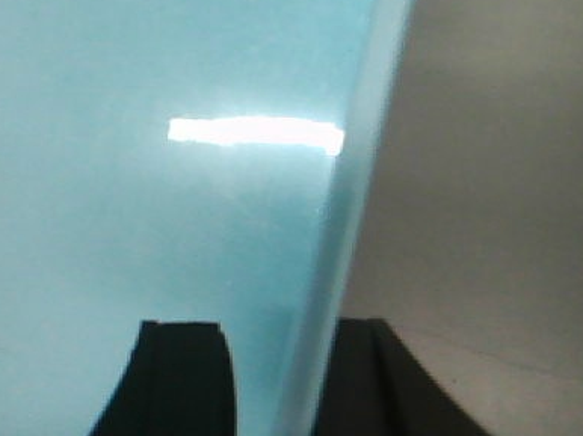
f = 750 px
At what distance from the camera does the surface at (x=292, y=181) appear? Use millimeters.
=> 185 mm
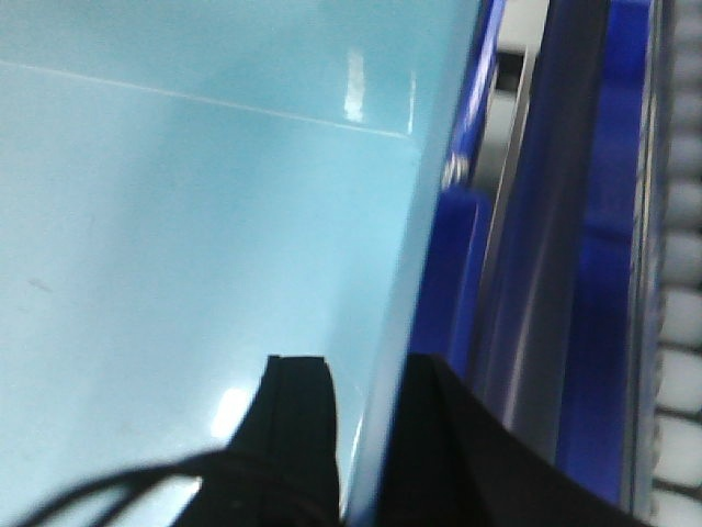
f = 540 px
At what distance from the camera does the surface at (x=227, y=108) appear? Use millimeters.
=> 221 mm
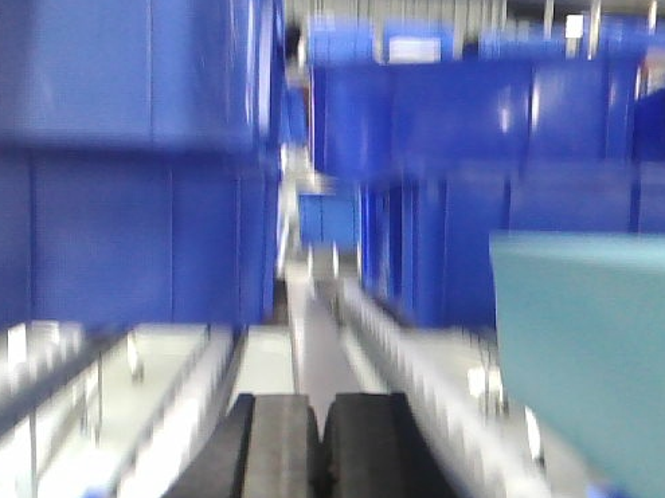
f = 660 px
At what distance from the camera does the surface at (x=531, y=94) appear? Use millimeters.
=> 824 mm
